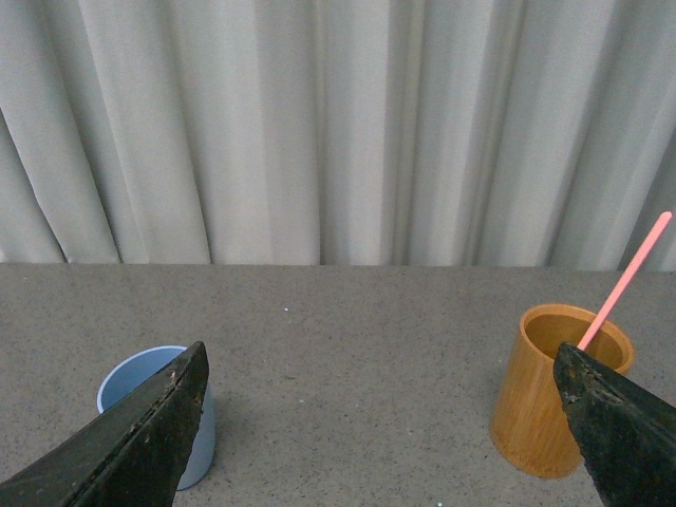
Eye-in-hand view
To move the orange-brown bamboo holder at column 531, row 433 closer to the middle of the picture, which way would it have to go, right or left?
left
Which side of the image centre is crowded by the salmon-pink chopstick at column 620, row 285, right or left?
right
